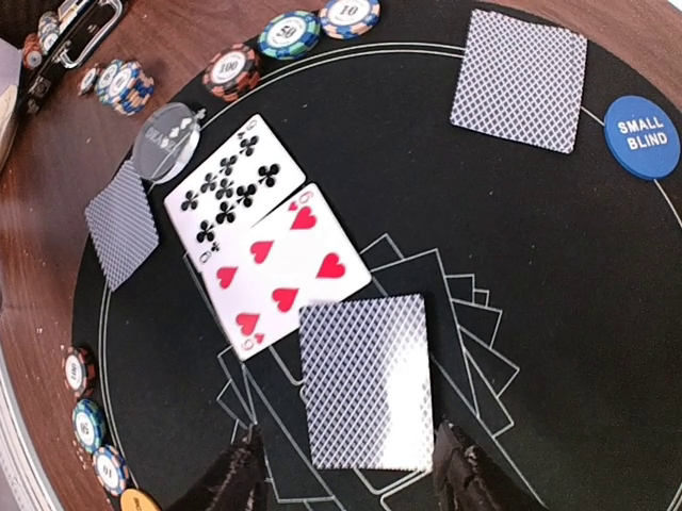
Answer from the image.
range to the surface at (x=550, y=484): 0.131m
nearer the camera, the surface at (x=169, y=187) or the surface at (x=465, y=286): the surface at (x=465, y=286)
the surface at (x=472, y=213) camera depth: 0.164m
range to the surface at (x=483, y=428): 0.147m
